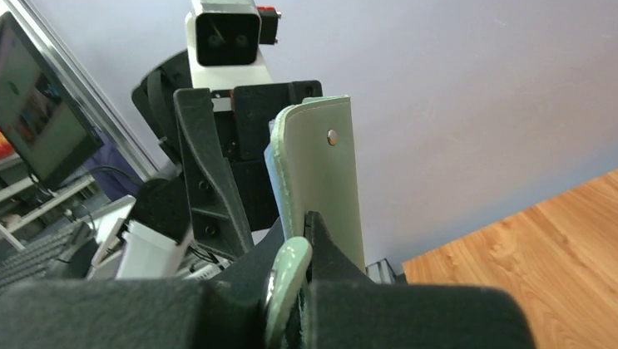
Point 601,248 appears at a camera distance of 49.4 cm.
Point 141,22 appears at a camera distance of 60.1 cm.
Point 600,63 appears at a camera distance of 58.1 cm.
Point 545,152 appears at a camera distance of 63.9 cm.
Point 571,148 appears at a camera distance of 63.2 cm.
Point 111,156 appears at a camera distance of 66.8 cm.
